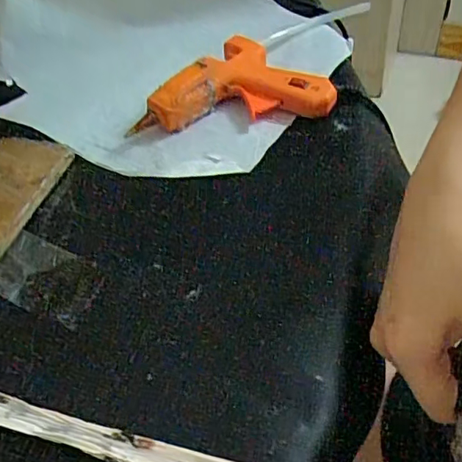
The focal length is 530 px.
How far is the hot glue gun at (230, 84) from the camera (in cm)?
43.0
